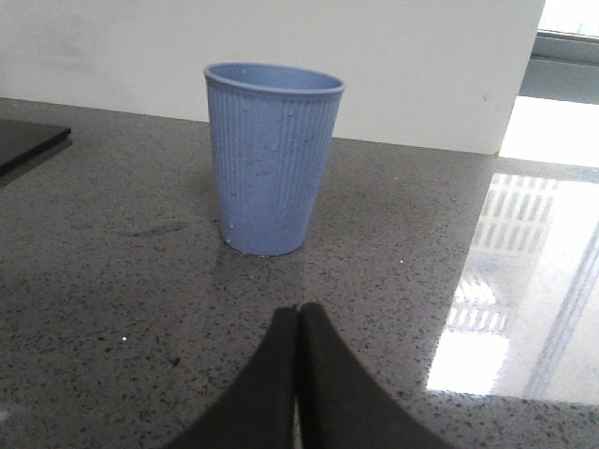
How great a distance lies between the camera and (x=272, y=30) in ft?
1.645

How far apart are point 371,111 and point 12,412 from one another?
1.485ft

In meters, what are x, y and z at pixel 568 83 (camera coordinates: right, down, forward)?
(0.476, -0.235, 0.830)

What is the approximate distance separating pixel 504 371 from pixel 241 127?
0.587 ft

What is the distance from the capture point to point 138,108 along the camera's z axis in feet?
1.779

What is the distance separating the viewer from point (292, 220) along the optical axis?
28.0 cm

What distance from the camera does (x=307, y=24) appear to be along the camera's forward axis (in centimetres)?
49.7

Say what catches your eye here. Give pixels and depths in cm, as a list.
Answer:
- light-blue ribbed cup [271,159]: 25.1 cm

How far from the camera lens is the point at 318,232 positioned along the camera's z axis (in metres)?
0.328

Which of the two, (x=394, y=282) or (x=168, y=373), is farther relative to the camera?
(x=394, y=282)

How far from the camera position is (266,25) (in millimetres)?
500

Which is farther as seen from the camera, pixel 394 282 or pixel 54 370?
pixel 394 282

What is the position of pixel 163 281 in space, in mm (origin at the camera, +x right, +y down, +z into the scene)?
(-77, 37, 254)

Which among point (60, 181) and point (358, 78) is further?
point (358, 78)

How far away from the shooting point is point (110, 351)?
0.204 meters

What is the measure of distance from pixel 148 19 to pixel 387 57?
0.265 m

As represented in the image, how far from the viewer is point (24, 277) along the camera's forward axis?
244 millimetres

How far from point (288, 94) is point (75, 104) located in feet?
1.346
